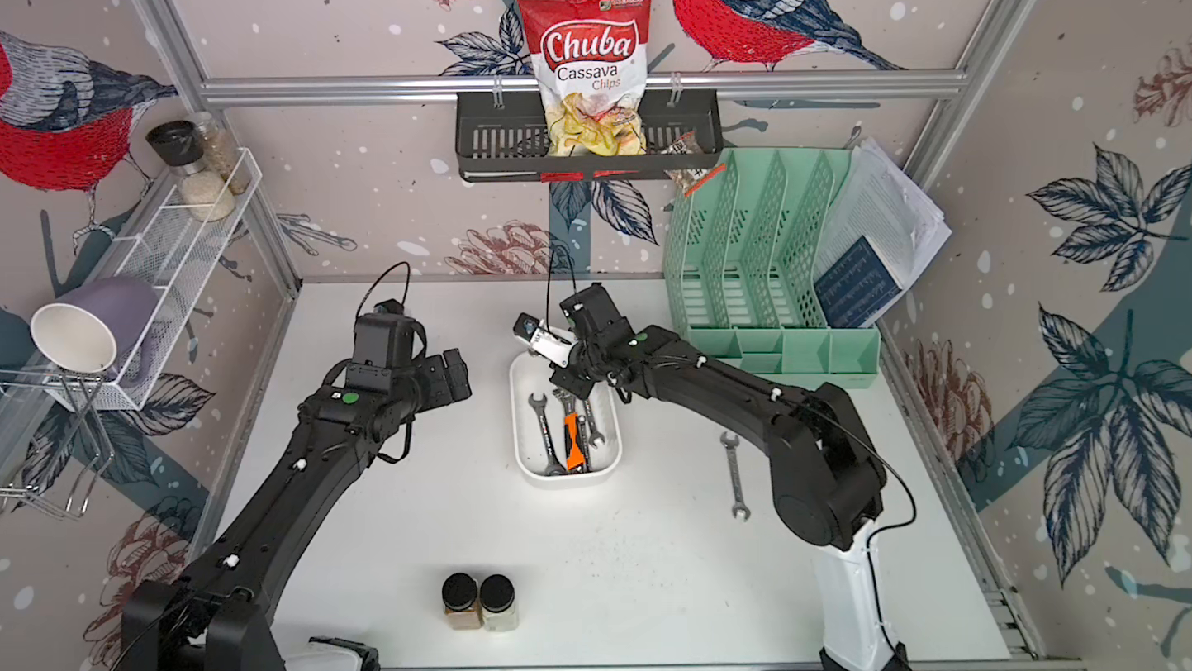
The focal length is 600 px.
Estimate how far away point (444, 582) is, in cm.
75.1
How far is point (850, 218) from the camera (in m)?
1.083
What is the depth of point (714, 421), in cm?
63.8
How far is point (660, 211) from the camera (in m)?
1.194
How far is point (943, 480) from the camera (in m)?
0.984
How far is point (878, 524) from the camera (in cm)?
57.3
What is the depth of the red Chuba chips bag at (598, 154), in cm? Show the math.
True span ≈ 13.4 cm
Opposite edges: (554, 154), (643, 154)
Apparent span = 643 - 554 = 89 px
Depth = focal length * true span / apparent span = 600 * 13.4 / 89 = 90.3 cm
